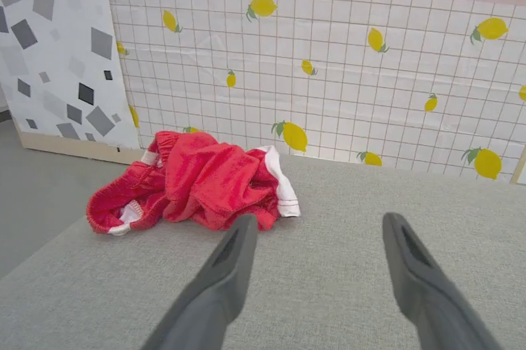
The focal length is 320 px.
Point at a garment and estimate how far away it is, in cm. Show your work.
Location: (199, 181)
Edges: (108, 184), (286, 177)
Span in pixels = √((286 − 108)² + (184 − 177)²) = 178 px
True span ≈ 17.5 cm
Depth = focal length × true span / span in pixels = 320 × 17.5 / 178 = 31.5 cm
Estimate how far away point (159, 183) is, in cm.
33.7
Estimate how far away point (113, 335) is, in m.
0.230
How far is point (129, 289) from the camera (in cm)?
26.5
